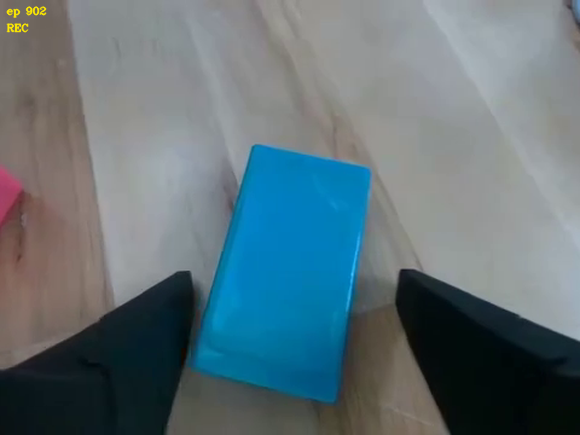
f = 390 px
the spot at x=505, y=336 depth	7.0cm
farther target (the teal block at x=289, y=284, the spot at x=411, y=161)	The spot at x=411, y=161
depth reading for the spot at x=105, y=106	13.1cm
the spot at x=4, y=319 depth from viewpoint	10.4cm
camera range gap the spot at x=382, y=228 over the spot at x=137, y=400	5.1cm
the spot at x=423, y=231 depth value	11.9cm
